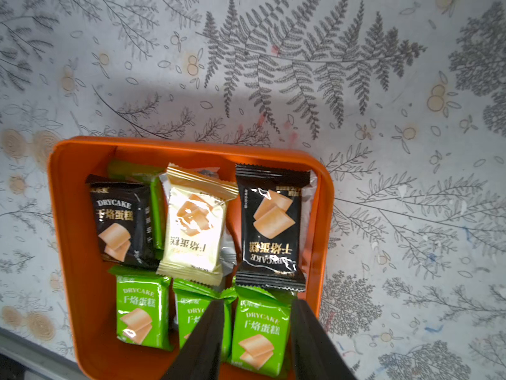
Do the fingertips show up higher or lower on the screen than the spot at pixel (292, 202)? Lower
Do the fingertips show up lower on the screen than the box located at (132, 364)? No
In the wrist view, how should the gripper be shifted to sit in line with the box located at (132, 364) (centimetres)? Left by 10.7 cm; down by 11.7 cm
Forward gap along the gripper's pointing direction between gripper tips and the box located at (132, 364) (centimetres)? Around 3.6 cm
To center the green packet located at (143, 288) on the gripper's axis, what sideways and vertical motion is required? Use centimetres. Left by 9.6 cm; down by 5.9 cm
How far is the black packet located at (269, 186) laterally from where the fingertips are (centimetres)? Right by 0.8 cm
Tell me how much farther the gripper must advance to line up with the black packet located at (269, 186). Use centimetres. Around 7.0 cm
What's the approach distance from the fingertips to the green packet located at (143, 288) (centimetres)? Around 6.1 cm
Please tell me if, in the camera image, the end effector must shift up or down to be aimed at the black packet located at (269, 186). Up
